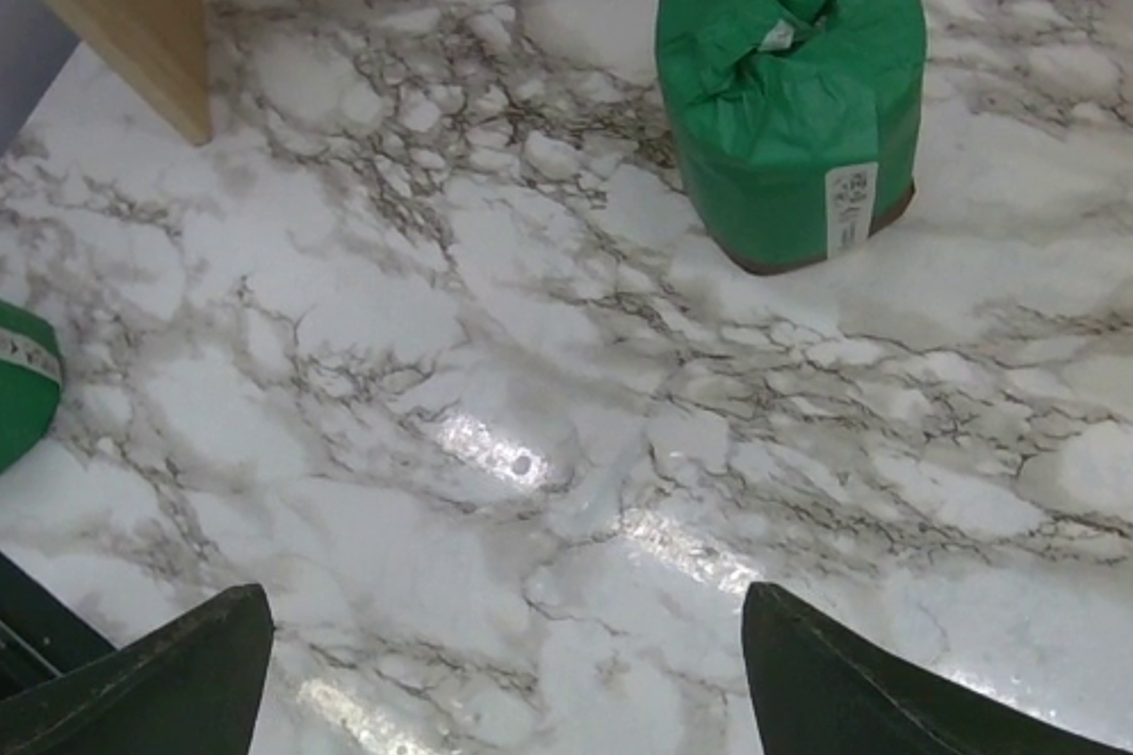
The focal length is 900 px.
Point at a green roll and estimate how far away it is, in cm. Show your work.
Location: (792, 37)
Endpoints: (666, 104), (919, 104)
Span in the image = 919 - 666 = 253 px
Physical span ≈ 10.0 cm
Depth = focal length · physical span / span in the image = 900 · 10.0 / 253 = 35.6 cm
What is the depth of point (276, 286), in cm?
53.6
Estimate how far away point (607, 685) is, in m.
0.42
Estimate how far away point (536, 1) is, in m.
0.54
